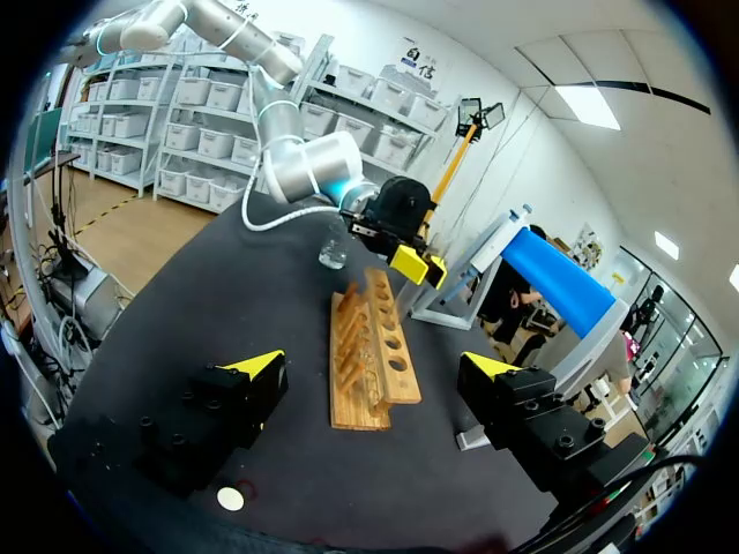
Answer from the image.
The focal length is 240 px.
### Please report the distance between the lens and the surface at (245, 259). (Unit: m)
0.412

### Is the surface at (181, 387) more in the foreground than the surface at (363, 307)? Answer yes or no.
yes

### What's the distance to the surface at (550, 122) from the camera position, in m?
2.110

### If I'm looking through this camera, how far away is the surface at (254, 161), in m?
1.707

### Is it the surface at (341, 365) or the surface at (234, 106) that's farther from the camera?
surface at (234, 106)

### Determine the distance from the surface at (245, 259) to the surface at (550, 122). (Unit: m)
3.581

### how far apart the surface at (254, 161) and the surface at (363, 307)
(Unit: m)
1.927

